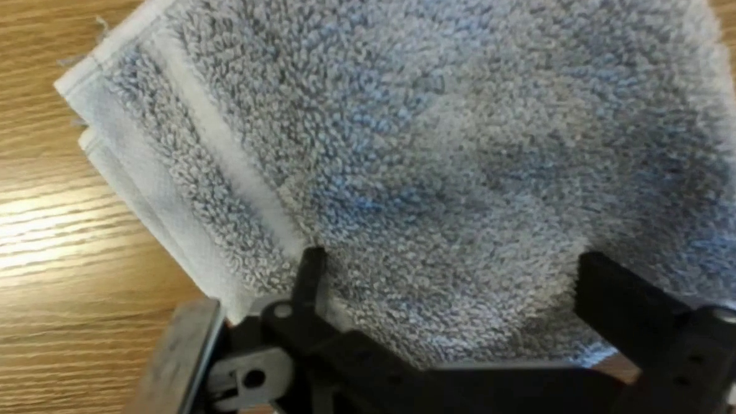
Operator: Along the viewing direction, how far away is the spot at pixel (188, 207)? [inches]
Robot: 6.5
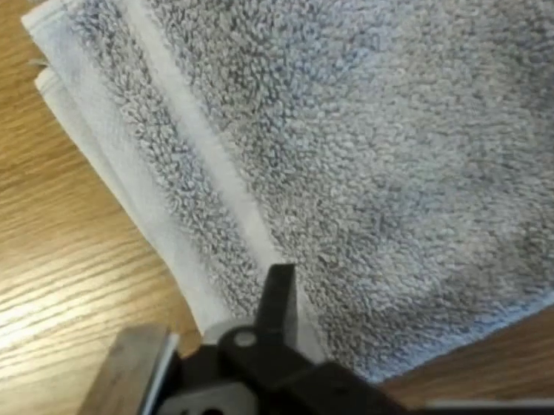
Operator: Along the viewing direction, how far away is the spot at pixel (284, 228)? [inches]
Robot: 7.9
